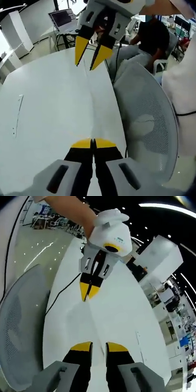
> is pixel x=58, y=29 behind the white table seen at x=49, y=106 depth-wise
yes
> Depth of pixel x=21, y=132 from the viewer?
Around 30.0 centimetres.
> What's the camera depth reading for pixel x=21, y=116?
Roughly 34.7 centimetres.
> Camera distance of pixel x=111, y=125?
It's 31.9 centimetres away.
